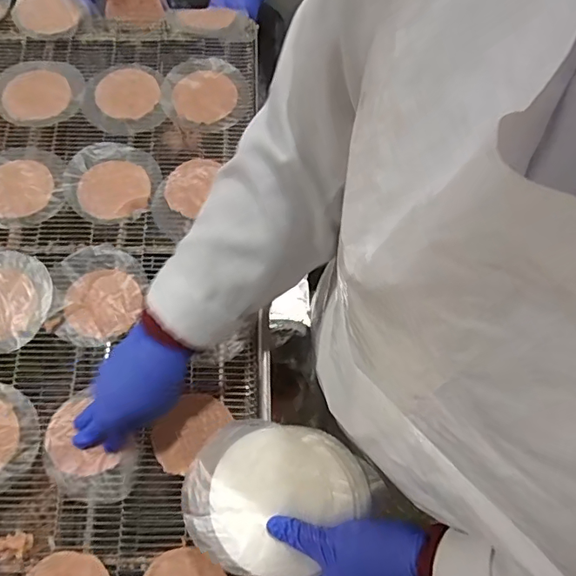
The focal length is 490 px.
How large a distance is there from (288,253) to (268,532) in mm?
238

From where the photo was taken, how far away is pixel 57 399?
52.3 centimetres

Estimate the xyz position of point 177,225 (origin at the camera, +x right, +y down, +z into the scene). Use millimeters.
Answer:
(-138, -78, 613)

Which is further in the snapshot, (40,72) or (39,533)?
(40,72)

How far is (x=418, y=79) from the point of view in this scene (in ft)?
0.617

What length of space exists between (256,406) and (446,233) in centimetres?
42.8

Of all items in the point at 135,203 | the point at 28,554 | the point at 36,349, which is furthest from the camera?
the point at 135,203

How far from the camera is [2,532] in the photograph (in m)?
0.466

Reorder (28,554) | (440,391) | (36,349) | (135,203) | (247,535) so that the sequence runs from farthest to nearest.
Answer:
1. (135,203)
2. (36,349)
3. (28,554)
4. (247,535)
5. (440,391)

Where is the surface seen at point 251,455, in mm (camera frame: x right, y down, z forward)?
(-32, 148, 431)

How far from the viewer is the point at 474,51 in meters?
0.162

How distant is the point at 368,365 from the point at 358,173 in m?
0.107

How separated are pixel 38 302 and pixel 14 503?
214 millimetres

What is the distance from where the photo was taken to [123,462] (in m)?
0.502

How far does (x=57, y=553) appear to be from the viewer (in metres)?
0.463

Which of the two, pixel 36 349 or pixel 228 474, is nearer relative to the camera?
pixel 228 474

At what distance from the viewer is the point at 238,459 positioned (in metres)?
0.431

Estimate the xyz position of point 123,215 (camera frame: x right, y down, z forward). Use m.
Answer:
(-0.206, -0.090, 0.609)

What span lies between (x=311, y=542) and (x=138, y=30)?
71.8cm

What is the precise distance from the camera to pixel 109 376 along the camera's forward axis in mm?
453

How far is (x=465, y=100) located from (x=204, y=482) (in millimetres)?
373

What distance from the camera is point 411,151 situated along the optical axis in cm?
19.3

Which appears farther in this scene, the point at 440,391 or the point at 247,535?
the point at 247,535
